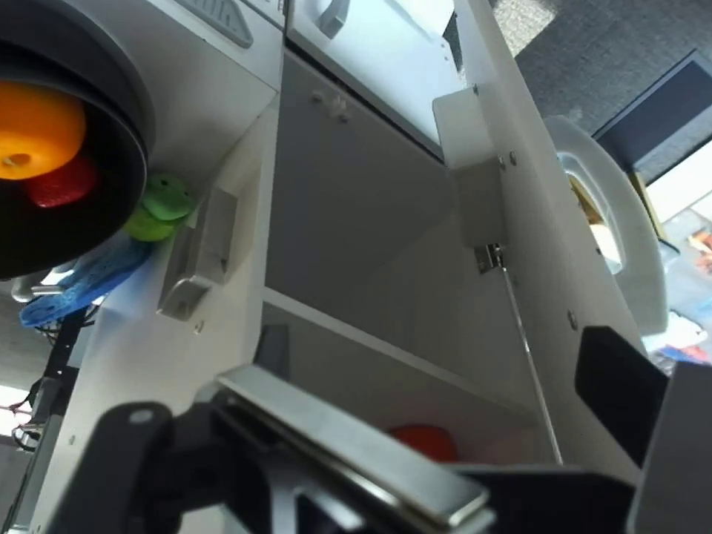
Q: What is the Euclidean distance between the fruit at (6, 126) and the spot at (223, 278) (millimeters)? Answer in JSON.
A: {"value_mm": 144}
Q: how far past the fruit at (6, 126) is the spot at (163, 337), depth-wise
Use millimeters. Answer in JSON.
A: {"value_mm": 46}
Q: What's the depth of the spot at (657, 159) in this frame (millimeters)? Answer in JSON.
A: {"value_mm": 1898}
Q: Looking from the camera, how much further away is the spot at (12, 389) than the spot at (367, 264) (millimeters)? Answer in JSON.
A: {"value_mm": 2438}
